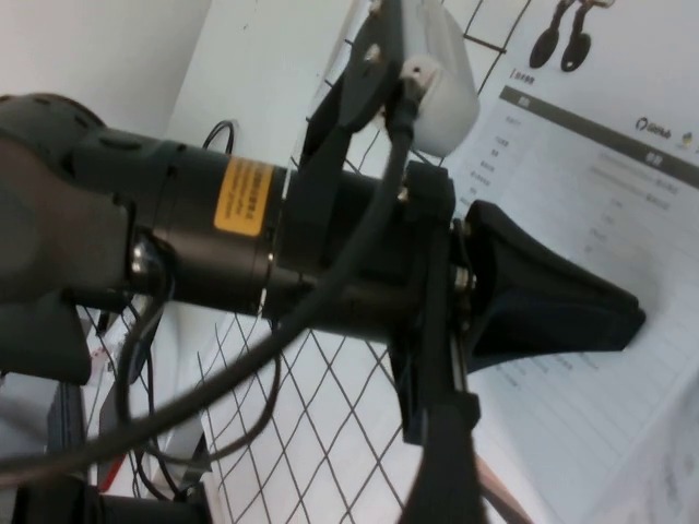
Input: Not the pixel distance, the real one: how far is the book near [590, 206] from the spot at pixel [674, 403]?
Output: ~92 mm
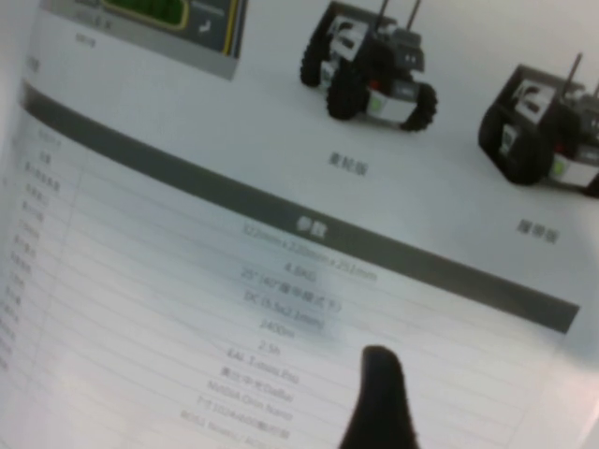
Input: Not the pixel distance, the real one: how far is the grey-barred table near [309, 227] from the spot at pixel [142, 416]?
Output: ~76 mm
